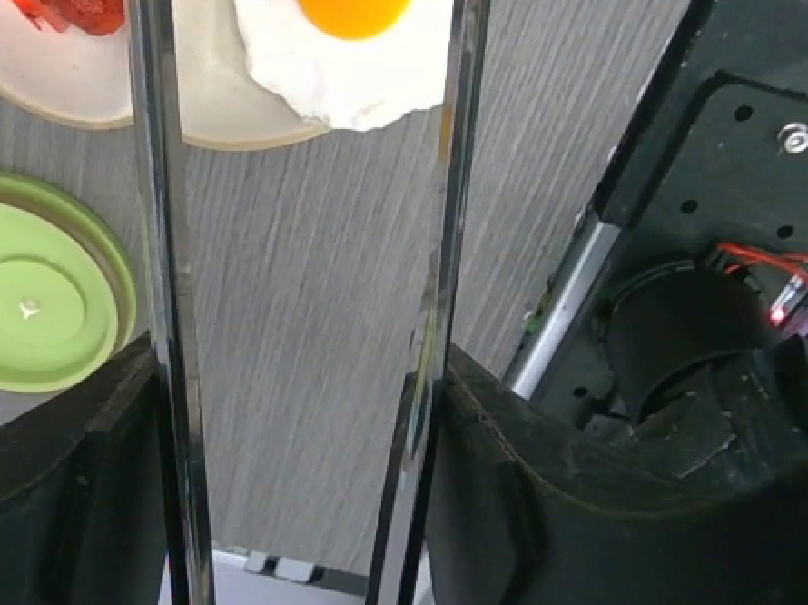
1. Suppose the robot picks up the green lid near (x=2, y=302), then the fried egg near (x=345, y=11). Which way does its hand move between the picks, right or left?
Right.
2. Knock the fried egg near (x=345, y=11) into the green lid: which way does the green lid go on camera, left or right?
Left.
